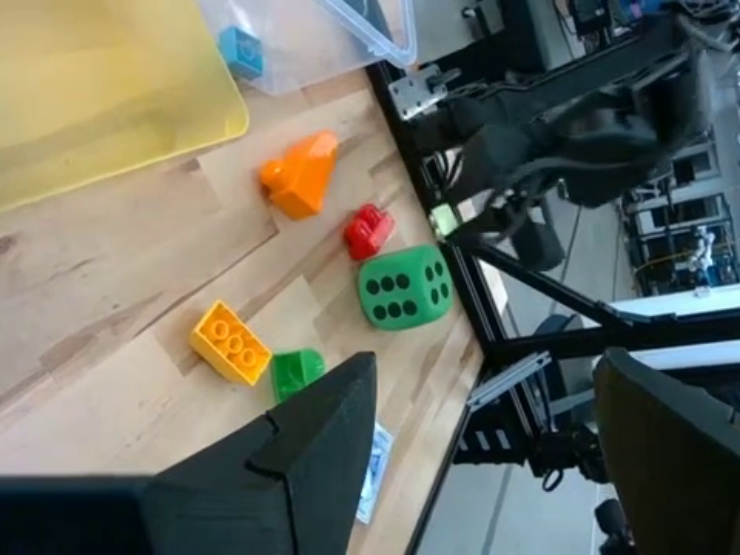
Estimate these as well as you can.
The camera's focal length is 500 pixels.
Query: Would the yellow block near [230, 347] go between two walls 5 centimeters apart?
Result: yes
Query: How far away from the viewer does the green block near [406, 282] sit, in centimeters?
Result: 52.3 centimeters from the camera.
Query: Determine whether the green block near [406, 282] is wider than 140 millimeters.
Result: no
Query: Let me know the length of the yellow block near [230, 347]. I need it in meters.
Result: It comes to about 0.062 meters.
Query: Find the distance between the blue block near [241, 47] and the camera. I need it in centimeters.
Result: 41.3 centimeters from the camera.
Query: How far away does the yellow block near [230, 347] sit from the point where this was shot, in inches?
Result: Somewhere near 14.5 inches.
